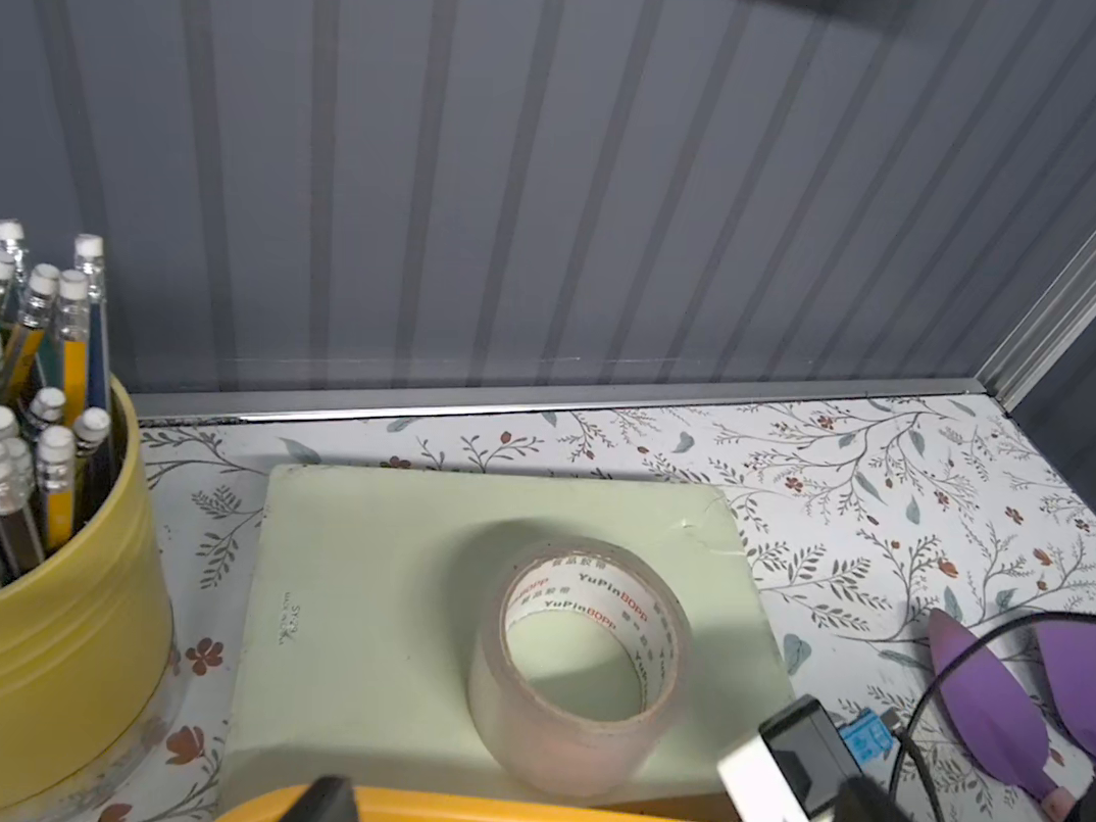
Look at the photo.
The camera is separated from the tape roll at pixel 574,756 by 27.8 centimetres.
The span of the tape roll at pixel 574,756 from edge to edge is 8.7 centimetres.
